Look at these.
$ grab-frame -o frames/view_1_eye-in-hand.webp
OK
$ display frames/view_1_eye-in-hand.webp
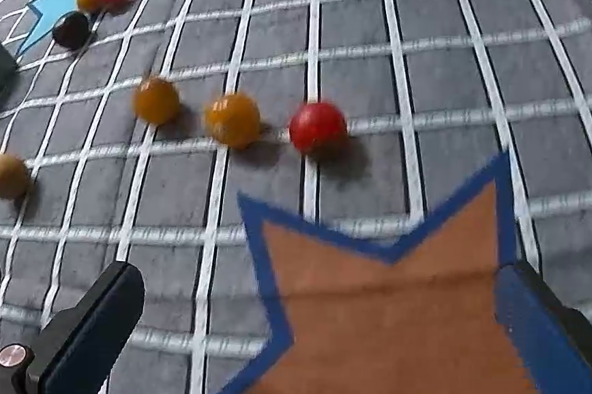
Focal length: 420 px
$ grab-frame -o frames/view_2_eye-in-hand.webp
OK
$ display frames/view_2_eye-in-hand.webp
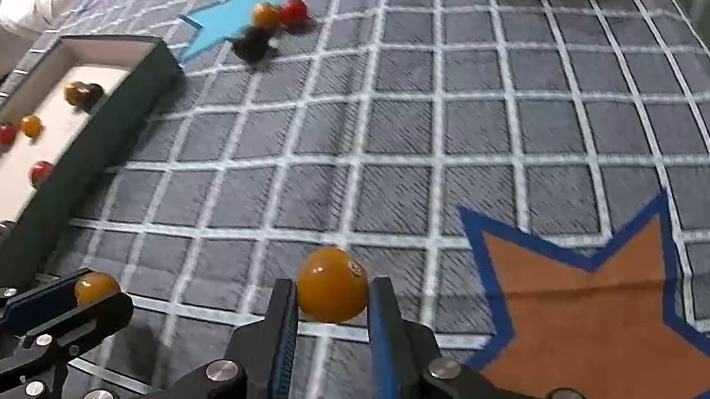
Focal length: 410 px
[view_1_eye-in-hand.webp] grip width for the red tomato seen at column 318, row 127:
0.9 inches.
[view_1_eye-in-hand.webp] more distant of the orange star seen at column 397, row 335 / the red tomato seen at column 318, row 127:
The red tomato.
